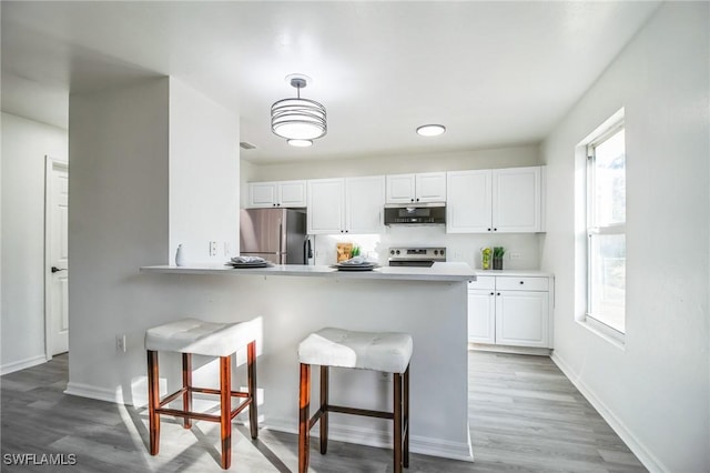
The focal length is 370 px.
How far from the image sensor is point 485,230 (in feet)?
14.2

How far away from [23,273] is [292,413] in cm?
310

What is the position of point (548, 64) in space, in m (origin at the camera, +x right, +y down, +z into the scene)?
(1.28, -1.13, 2.42)

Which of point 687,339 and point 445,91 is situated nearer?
point 687,339

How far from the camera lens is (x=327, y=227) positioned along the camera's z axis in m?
4.85

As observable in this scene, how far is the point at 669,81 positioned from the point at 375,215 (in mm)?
3205

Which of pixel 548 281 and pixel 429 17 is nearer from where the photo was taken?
pixel 429 17

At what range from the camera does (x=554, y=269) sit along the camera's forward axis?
3785 millimetres

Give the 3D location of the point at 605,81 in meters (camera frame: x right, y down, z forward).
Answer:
(1.70, -1.05, 2.49)

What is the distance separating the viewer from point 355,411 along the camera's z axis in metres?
1.89

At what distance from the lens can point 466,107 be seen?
319 centimetres

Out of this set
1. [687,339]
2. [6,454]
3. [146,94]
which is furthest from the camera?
[146,94]

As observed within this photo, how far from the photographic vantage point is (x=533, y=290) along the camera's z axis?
3875 mm

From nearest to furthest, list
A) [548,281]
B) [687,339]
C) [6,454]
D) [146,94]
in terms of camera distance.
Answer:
[687,339]
[6,454]
[146,94]
[548,281]

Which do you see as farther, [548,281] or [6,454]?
[548,281]

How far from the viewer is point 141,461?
195cm

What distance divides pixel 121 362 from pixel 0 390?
3.57ft

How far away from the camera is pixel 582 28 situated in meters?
2.01

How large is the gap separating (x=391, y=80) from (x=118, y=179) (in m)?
2.18

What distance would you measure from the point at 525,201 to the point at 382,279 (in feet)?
9.45

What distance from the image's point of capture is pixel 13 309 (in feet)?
11.1

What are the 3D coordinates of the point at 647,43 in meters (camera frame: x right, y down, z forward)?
(1.56, -1.03, 1.96)

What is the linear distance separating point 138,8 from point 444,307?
7.34 feet
